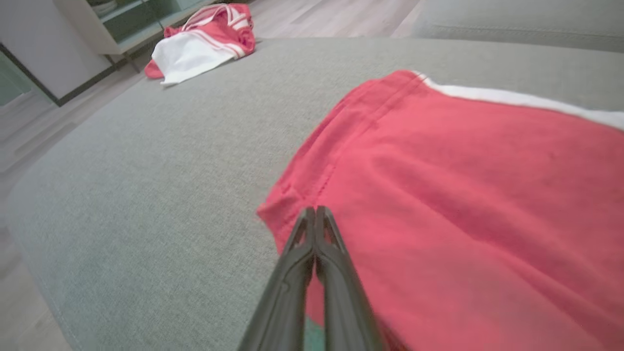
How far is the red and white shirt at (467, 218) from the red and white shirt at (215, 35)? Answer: 46.2cm
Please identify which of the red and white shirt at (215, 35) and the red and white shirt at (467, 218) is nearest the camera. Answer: The red and white shirt at (467, 218)
